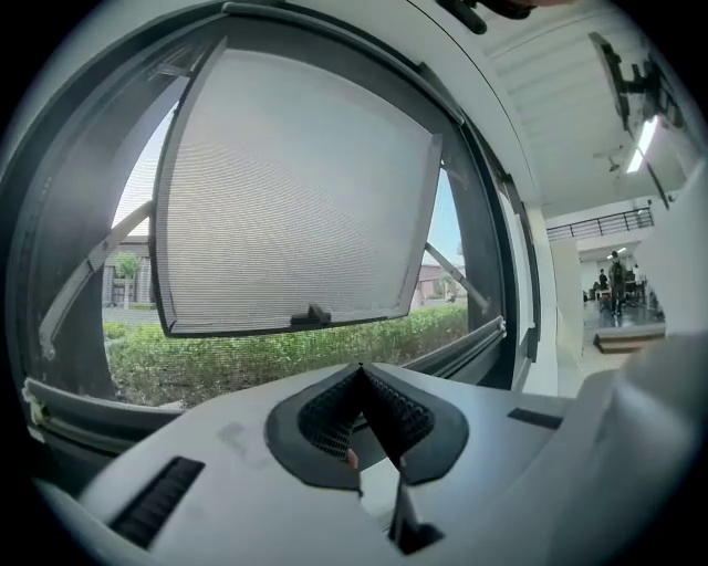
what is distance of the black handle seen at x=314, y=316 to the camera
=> 476 mm
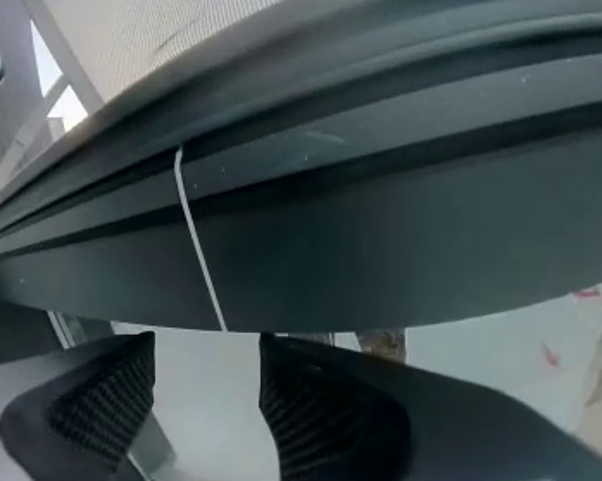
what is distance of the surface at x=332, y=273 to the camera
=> 110 mm
